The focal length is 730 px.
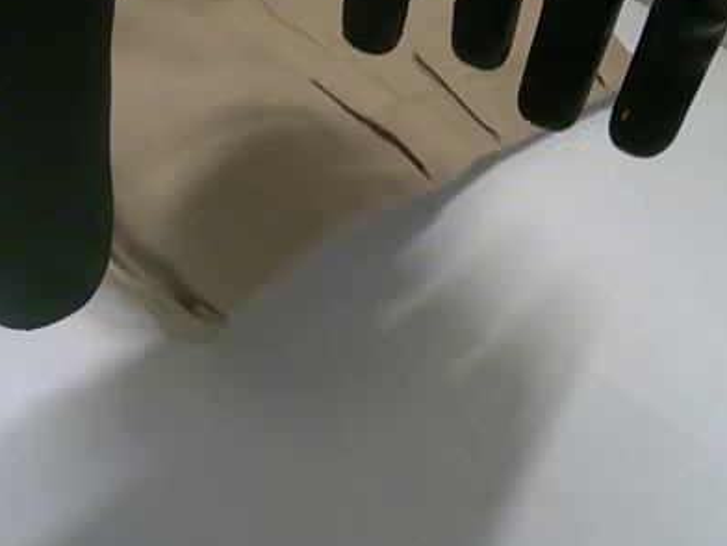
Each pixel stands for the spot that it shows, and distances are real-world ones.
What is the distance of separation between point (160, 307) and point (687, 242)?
1.057 feet

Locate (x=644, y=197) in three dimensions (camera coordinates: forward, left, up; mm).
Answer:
(475, -185, 50)

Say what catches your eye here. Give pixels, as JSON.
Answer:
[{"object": "shorts", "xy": [253, 108]}]

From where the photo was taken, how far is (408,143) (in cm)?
44.2

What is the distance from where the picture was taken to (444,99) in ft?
1.577

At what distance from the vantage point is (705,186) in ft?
1.633

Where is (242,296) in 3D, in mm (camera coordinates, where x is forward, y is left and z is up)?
(347, 57, -11)

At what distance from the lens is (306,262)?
14.78 inches

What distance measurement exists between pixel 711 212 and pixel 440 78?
0.663 ft

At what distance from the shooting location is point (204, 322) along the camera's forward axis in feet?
1.103

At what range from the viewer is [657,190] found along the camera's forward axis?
482mm

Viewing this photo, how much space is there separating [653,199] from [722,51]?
25.7cm

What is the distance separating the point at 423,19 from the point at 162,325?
0.315 m

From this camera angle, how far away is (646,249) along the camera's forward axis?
1.458ft

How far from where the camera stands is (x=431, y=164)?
1.436 feet
